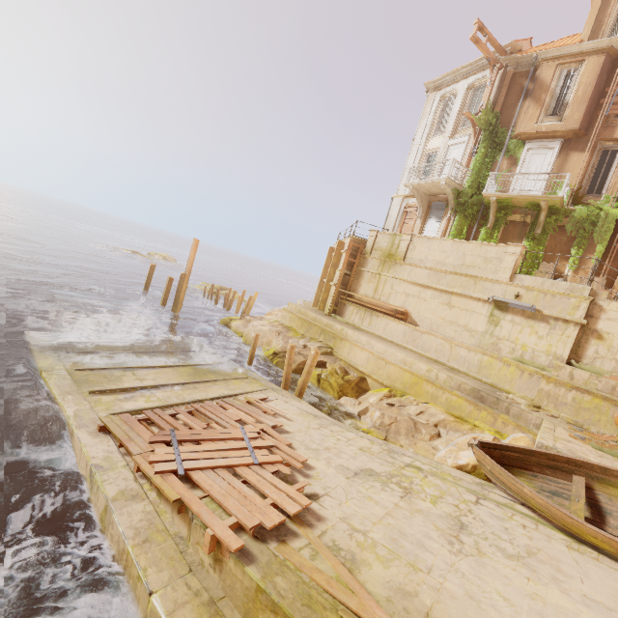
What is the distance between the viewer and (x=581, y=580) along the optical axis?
4.87 meters

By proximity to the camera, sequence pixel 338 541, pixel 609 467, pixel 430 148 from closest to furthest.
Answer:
pixel 338 541
pixel 609 467
pixel 430 148

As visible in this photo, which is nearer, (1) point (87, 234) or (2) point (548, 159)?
(2) point (548, 159)

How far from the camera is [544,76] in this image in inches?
663

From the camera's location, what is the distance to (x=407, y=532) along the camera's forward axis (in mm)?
5359

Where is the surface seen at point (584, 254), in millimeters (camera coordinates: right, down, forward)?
(13571, -2686, 15211)

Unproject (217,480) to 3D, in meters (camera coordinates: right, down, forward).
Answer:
(-1.68, 3.16, 5.69)

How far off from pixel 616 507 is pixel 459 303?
8.72m

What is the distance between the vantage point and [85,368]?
10125 millimetres

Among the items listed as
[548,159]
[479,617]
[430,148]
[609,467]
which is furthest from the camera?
[430,148]

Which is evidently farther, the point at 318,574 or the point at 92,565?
the point at 92,565

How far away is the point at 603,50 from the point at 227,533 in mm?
24986

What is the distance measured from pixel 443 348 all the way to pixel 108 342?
47.9 feet

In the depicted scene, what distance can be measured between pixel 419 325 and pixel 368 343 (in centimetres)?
268

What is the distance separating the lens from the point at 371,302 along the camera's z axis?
57.4ft

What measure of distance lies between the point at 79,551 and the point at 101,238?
7793cm

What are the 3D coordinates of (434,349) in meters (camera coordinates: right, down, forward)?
(5.76, 1.85, 14.23)

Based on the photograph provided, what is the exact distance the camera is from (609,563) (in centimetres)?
534

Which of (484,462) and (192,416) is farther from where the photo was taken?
(192,416)

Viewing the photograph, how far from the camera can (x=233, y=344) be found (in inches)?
749

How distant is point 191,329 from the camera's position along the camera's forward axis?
21250mm

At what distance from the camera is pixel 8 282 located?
19.7m

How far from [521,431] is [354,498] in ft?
22.4
